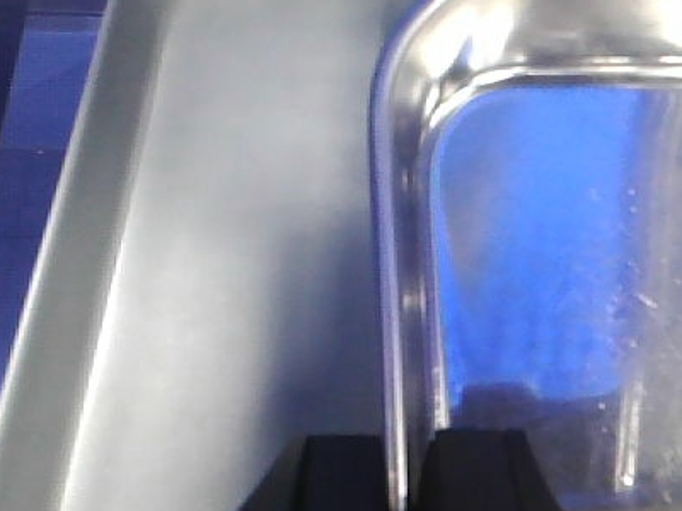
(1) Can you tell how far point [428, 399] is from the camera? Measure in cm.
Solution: 15.0 centimeters
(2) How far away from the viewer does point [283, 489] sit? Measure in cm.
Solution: 9.8 centimeters
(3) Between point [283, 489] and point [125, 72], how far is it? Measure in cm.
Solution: 13.6 centimeters
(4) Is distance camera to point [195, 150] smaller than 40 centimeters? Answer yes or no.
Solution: yes
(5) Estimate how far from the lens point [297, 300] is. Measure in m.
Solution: 0.190 meters
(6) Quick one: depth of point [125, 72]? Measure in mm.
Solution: 205 millimeters
